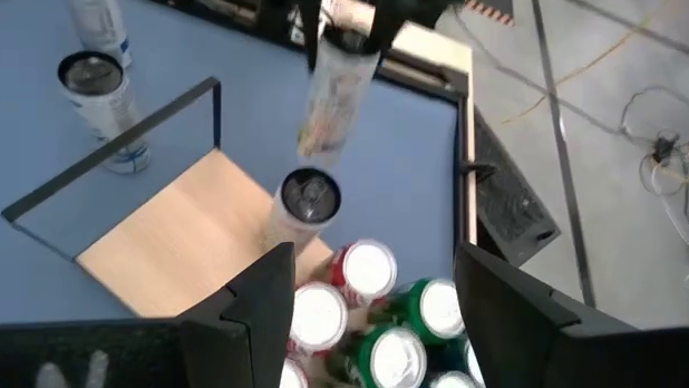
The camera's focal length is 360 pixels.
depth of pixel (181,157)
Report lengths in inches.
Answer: Approximately 19.4 inches.
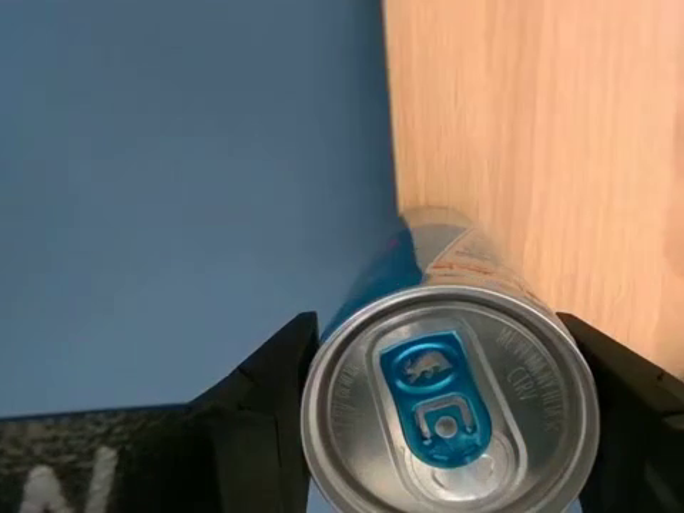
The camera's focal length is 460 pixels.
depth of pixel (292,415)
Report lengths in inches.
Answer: Approximately 2.8 inches.
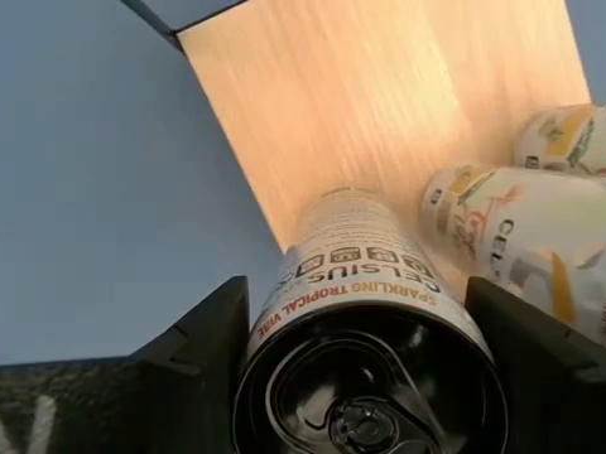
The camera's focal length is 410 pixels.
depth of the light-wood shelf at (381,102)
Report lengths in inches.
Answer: Approximately 8.6 inches.
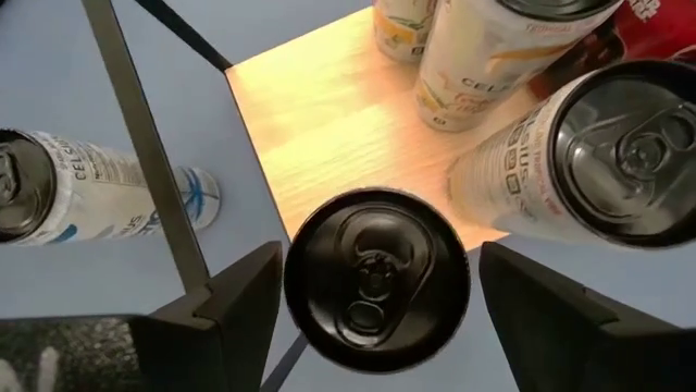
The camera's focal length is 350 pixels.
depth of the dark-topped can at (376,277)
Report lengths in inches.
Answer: Approximately 3.8 inches.
